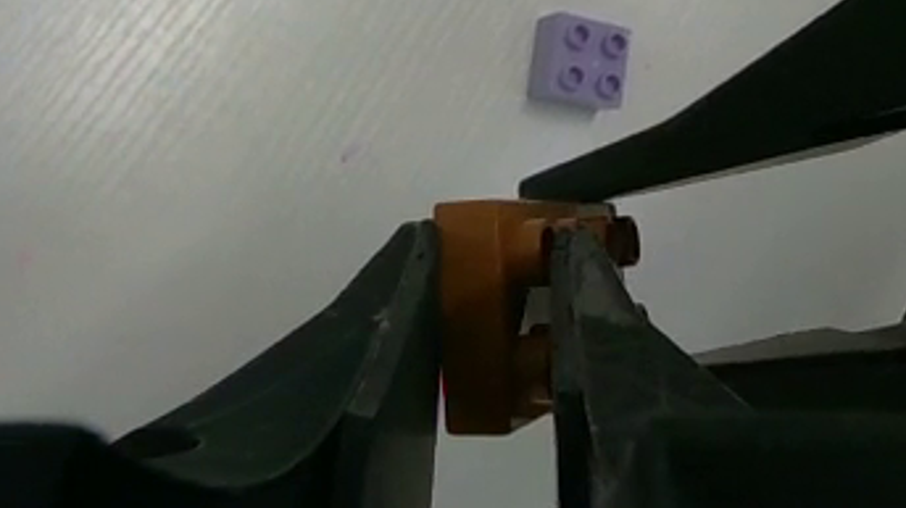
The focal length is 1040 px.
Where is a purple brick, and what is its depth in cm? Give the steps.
Pixel: (575, 48)
Edge pixels: (532, 54), (626, 67)
Size in pixels = √((626 − 532)² + (67 − 54)²) = 95 px
True size ≈ 3.8 cm
Distance from the camera = focal length × true size / size in pixels = 1040 × 3.8 / 95 = 41.6 cm
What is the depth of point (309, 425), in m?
0.08
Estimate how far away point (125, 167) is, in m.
0.33
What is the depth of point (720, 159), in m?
0.16
